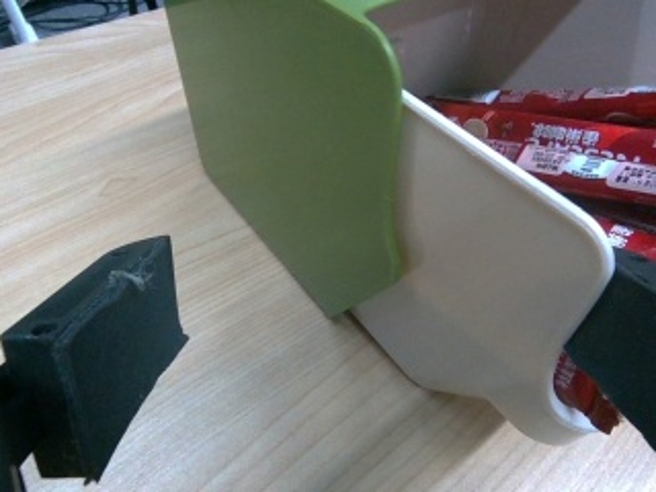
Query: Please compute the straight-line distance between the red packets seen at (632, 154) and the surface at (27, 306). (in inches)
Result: The real-world distance between the red packets seen at (632, 154) and the surface at (27, 306) is approximately 9.6 inches.
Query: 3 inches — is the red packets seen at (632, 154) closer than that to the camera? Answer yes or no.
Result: no
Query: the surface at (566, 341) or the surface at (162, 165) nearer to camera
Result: Looking at the surface at (566, 341) and the surface at (162, 165), the camera sits closer to the surface at (566, 341).
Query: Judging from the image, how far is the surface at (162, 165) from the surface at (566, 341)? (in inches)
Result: From the surface at (162, 165) to the surface at (566, 341) it is 9.0 inches.
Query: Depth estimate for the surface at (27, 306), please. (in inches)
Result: The surface at (27, 306) is at a depth of 7.7 inches.
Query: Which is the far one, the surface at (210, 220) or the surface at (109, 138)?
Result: As for the surface at (210, 220) and the surface at (109, 138), the farther away is the surface at (109, 138).
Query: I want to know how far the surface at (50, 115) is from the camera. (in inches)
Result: The surface at (50, 115) sits 11.1 inches from the camera.
